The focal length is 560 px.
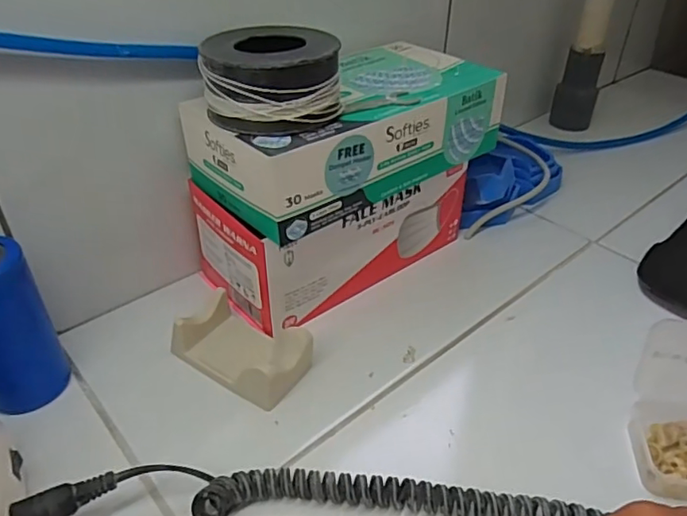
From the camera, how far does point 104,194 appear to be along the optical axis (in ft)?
1.31

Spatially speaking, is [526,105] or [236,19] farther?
[526,105]

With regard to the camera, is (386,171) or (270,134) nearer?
(270,134)

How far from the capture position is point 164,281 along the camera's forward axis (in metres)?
0.44

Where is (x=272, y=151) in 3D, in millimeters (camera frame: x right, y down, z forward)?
(-40, -59, 314)

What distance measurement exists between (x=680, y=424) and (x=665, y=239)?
0.21 metres

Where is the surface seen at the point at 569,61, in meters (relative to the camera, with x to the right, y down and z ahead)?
(0.262, -0.227, 0.648)

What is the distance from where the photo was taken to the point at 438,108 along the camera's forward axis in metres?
0.37

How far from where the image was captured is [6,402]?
33.3 cm

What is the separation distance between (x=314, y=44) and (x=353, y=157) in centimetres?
7.1

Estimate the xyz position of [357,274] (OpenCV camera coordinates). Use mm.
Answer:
(11, 13, 427)

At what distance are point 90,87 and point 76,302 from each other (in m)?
0.15

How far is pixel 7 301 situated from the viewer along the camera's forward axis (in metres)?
0.32

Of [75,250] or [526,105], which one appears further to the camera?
[526,105]

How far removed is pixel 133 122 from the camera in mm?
402

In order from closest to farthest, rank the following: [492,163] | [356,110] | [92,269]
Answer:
1. [356,110]
2. [92,269]
3. [492,163]

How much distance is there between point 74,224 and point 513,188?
368mm

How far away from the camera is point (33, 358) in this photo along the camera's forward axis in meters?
0.34

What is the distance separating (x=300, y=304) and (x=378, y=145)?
0.12 m

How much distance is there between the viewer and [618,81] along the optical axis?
807 millimetres

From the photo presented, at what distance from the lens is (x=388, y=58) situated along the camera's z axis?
446 mm

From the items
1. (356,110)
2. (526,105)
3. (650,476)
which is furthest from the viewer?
(526,105)

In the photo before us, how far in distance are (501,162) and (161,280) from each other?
31.1 cm
